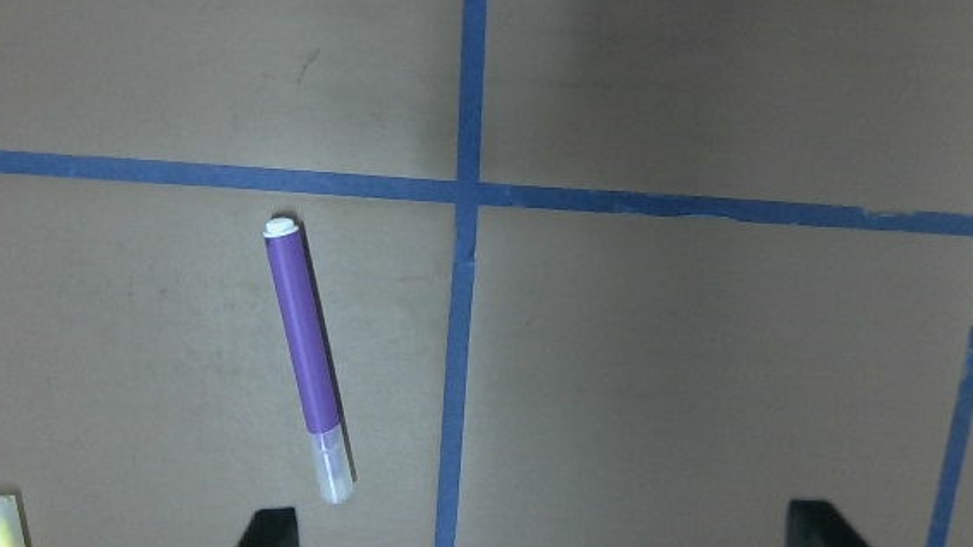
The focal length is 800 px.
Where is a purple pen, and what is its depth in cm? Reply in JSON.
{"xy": [293, 282], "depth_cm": 34.4}
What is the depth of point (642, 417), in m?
0.375
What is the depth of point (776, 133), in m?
0.346
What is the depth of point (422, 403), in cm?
37.1
